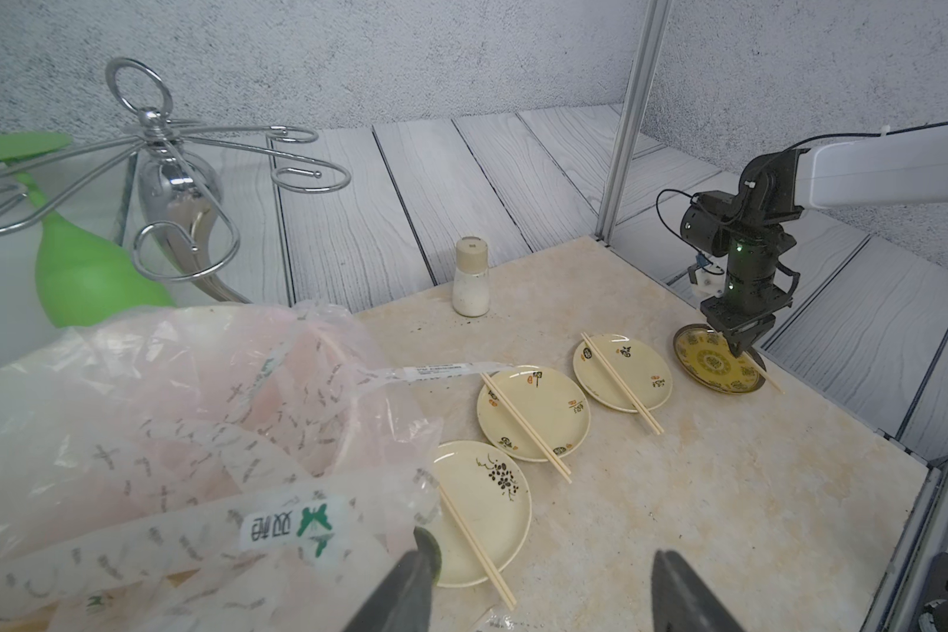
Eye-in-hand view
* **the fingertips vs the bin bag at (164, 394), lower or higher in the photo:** Lower
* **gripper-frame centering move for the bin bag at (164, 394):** Left 21 cm and down 4 cm
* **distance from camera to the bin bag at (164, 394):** 23 cm
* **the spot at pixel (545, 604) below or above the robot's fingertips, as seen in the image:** Below
